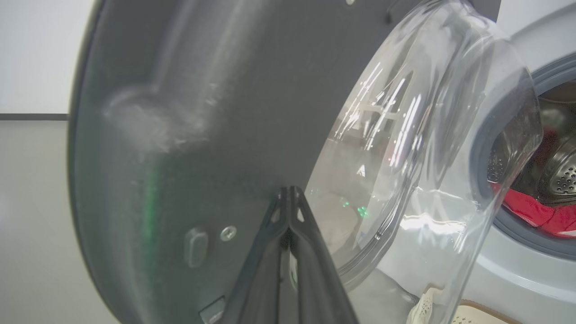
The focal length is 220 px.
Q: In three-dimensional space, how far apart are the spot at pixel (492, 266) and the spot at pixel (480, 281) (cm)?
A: Straight line: 4.2 cm.
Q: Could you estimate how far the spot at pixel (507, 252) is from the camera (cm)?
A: Close to 38.9 cm.
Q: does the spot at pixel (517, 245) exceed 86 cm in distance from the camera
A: Nope
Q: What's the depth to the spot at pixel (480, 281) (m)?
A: The camera is 0.419 m from the spot at pixel (480, 281).
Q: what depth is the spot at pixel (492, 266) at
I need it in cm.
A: Depth: 40.6 cm.
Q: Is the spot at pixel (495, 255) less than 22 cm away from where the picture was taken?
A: Nope
